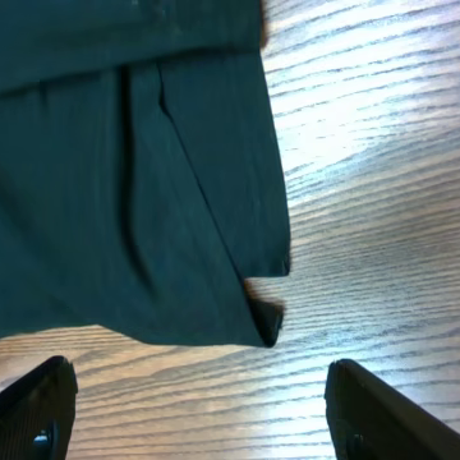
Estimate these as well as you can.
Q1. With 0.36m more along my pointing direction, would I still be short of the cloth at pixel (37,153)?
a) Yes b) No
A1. b

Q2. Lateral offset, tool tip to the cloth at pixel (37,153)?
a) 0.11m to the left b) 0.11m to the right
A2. a

